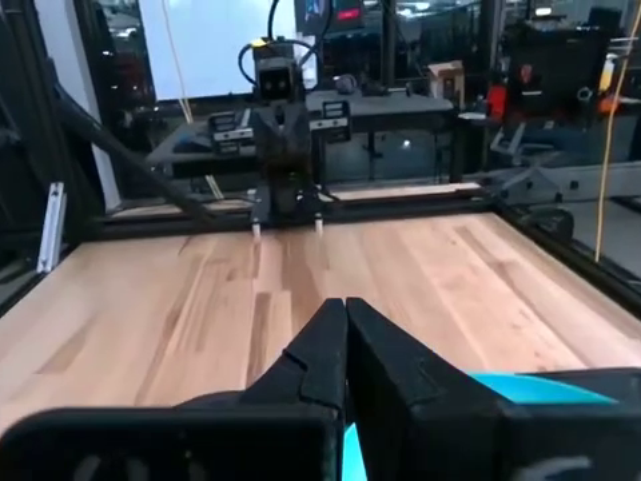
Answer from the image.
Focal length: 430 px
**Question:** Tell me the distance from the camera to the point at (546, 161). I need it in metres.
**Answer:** Roughly 3.48m from the viewpoint.

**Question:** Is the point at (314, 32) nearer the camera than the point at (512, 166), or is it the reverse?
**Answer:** The point at (314, 32).

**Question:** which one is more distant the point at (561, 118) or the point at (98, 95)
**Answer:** I think the point at (98, 95).

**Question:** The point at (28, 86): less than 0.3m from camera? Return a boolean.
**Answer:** False

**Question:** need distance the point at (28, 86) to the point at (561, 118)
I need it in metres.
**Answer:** Just about 2.37m.

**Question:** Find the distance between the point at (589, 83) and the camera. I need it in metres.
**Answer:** The depth is 2.20m.

